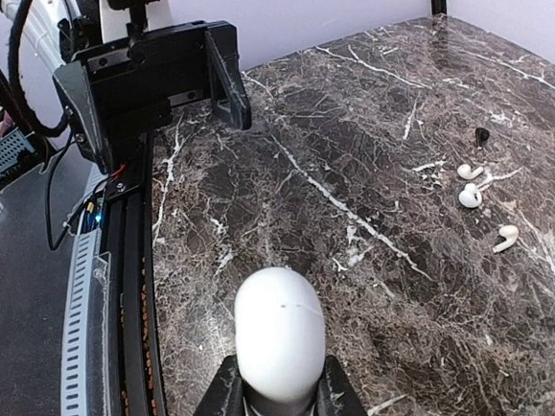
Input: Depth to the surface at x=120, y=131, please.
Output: About 207 millimeters.
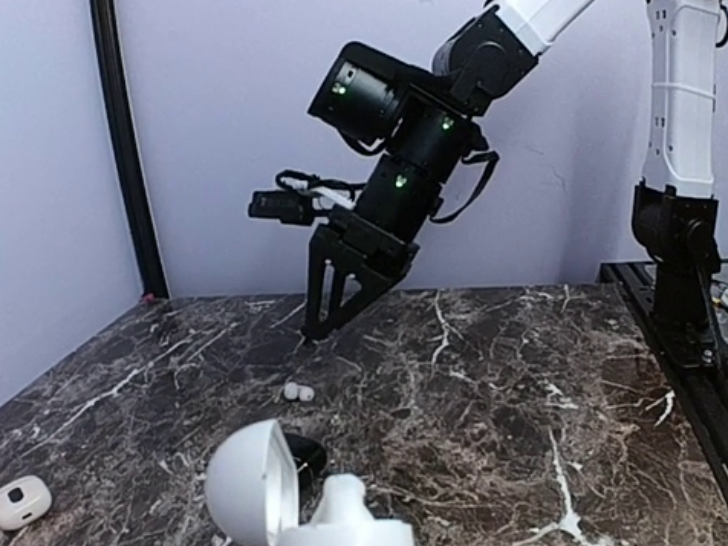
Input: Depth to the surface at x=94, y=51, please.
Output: About 725 millimeters.
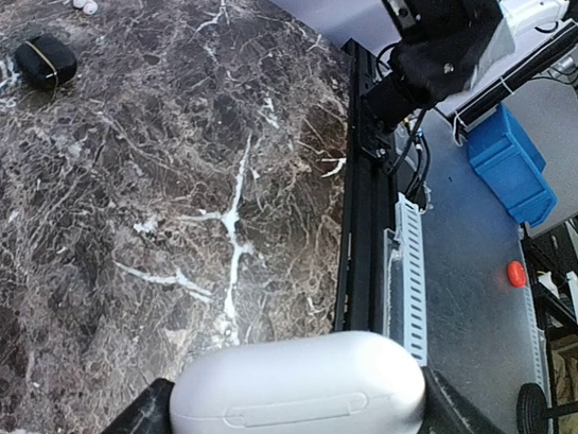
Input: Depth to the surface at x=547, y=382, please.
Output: About 501 millimeters.
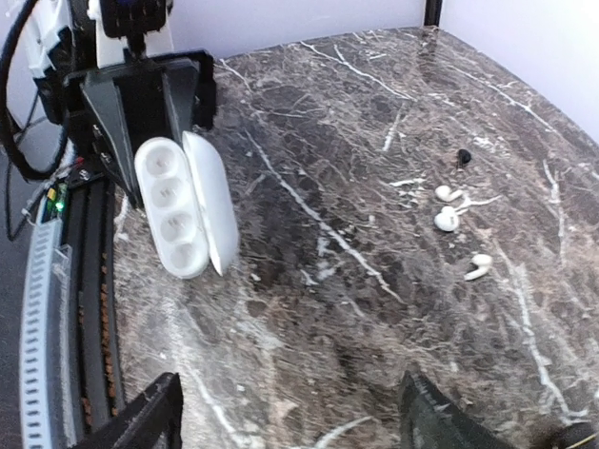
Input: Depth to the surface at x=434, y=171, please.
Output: About 342 millimeters.
